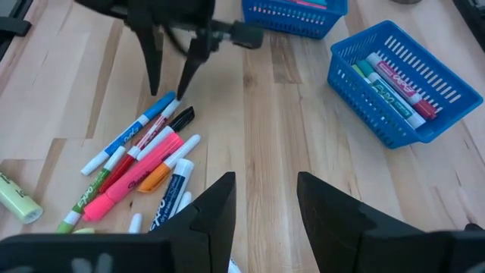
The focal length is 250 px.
Which is the farther of the green-and-white marker at (71, 222) and the green cap at (362, 64) from the gripper's fingertips? Answer: the green cap
The white-and-blue marker at (159, 106) stays where it is. Does the green cap at (362, 64) need to be moved left or right to reach it? Answer: left
Tell me whether the green cap at (362, 64) needs to go down or up in the image to reach the white-and-blue marker at (159, 106). Answer: down
